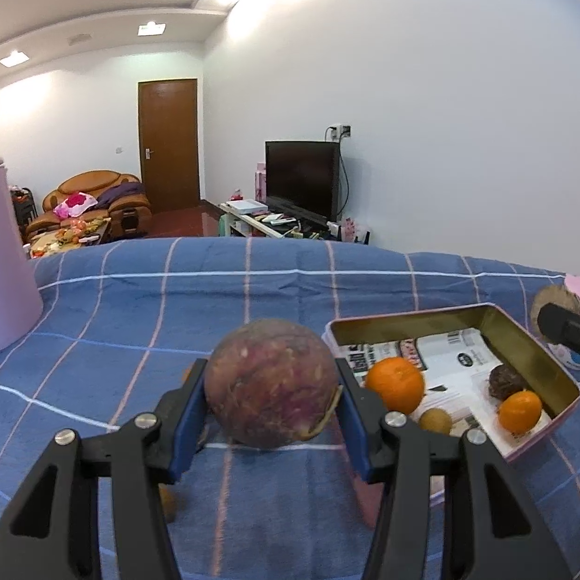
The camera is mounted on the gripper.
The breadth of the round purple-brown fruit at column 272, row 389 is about 0.046 meters.
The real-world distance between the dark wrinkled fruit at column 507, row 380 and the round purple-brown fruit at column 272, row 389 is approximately 0.219 meters.
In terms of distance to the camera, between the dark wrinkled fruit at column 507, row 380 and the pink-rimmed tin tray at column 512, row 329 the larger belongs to the pink-rimmed tin tray.
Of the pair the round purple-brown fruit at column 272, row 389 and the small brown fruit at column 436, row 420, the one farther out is the small brown fruit.
